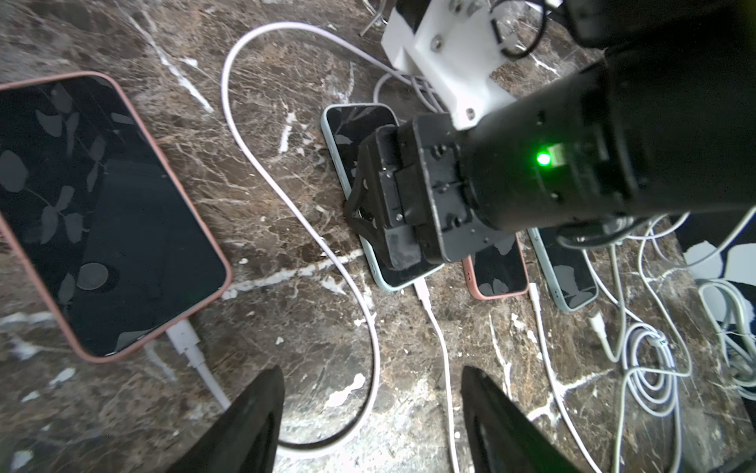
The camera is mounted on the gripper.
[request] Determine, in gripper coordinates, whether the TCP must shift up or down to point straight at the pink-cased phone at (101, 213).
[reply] up
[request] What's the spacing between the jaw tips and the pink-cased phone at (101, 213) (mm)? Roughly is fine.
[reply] 167 mm
